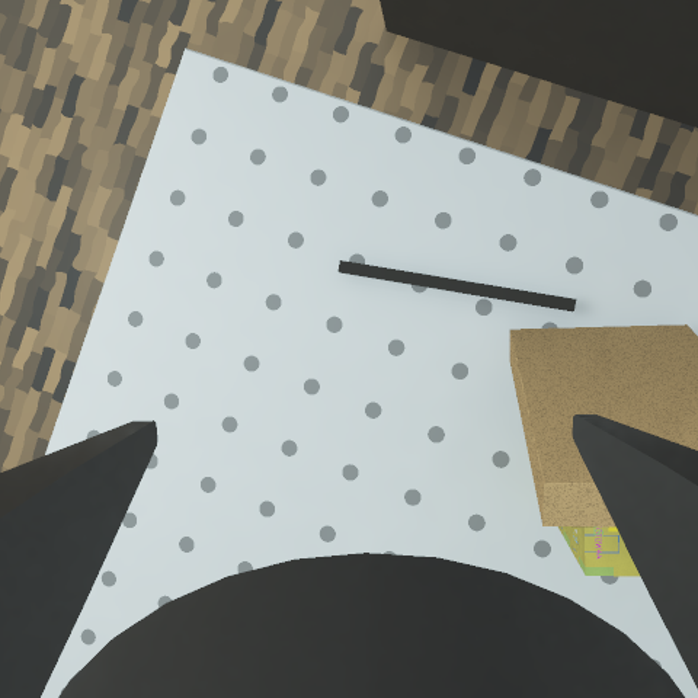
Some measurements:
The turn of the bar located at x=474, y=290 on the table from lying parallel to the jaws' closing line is 11 deg.
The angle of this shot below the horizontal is 81 deg.
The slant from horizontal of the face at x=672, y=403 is 68 deg.
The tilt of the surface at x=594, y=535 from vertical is 90 deg.
